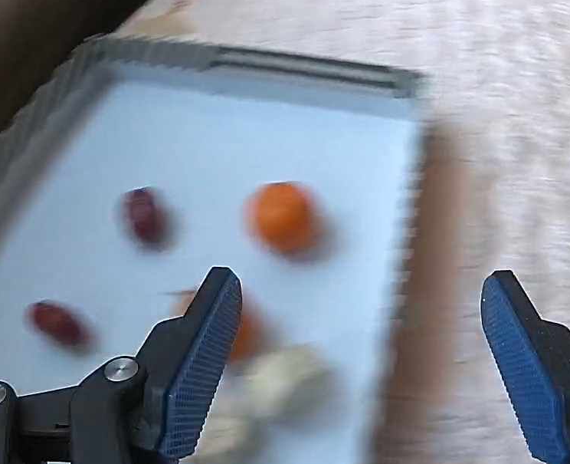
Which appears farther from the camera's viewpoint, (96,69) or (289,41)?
(289,41)

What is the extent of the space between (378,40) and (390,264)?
190 millimetres

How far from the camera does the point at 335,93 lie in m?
0.265

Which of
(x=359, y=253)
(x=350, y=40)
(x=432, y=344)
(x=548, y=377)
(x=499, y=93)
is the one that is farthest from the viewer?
(x=350, y=40)

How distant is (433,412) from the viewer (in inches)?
6.78

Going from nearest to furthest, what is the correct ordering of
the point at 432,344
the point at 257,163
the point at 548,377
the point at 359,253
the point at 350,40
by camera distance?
1. the point at 548,377
2. the point at 432,344
3. the point at 359,253
4. the point at 257,163
5. the point at 350,40

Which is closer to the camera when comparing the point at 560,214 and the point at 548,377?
the point at 548,377

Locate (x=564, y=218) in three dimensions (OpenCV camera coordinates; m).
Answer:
(0.146, -0.004, 0.218)

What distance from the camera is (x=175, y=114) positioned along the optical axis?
0.281 m

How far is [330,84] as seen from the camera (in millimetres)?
261

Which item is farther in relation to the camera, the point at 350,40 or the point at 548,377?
the point at 350,40

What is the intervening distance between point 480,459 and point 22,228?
0.821 feet

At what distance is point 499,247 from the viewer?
0.698ft

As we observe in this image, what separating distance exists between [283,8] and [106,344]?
0.954 feet

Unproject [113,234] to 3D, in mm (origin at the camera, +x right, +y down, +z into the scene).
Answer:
(-88, 3, 232)

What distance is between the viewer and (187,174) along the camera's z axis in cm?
25.3

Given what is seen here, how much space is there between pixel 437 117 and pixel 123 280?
0.654 ft

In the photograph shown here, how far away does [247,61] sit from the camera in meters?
0.267

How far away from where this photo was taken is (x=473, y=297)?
200mm

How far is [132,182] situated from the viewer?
0.825 ft

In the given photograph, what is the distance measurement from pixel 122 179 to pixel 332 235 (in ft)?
0.395

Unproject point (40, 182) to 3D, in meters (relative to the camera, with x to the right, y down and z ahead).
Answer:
(-0.148, -0.024, 0.256)

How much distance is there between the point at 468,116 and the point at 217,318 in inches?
8.88
